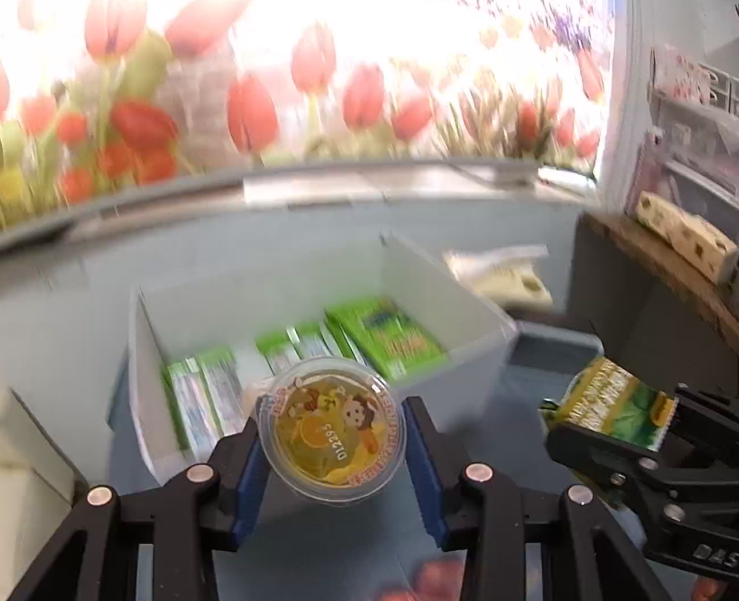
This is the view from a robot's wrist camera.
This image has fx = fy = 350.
Operator: How far would I have to move to get from the cartoon lid at column 332, row 428 to the blue counter at column 324, row 566 in a straight line?
1: 110 mm
2: 63 mm
3: 334 mm
4: 191 mm
Robot: 4
Operator: Between the blue counter at column 324, row 566 and the cartoon lid at column 332, row 428, which is nearer the lens?
1: the cartoon lid
2: the blue counter
Robot: 1
Operator: Determine whether the tulip mural at column 243, row 91 or the surface at column 598, row 78 is closer to the camera.
1: the surface at column 598, row 78
2: the tulip mural at column 243, row 91
Robot: 2
Operator: depth from camera for the surface at column 60, row 493
1: 475 mm
2: 1621 mm
3: 2995 mm
4: 877 mm
Robot: 1
Operator: Give me the depth of the surface at column 122, row 287.
1: 416 mm
2: 192 mm
3: 89 mm
Robot: 1
